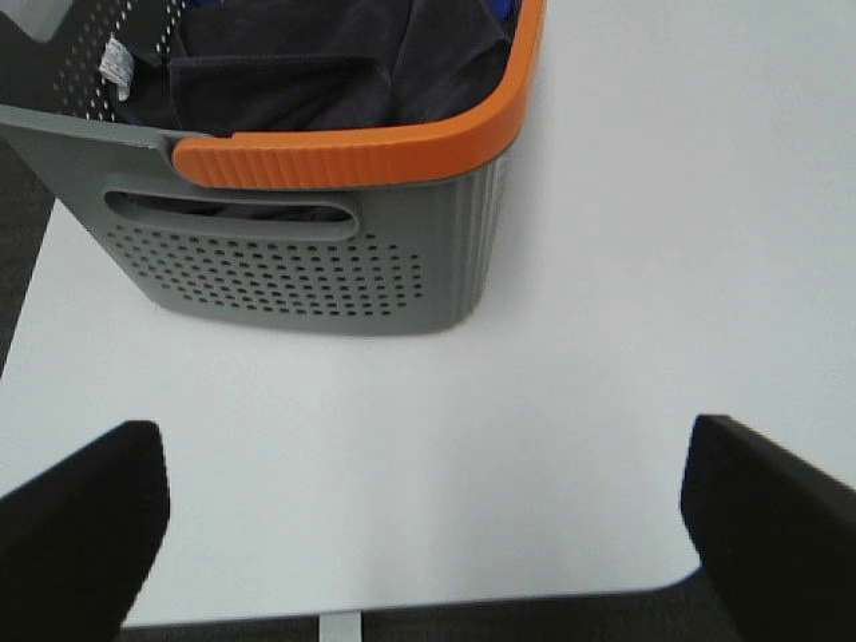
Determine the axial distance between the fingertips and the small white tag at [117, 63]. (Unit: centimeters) 32.3 centimeters
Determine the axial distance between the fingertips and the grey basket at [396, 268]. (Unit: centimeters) 23.1 centimeters
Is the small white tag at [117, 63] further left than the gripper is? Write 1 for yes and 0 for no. 1
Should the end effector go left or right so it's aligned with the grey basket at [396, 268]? left
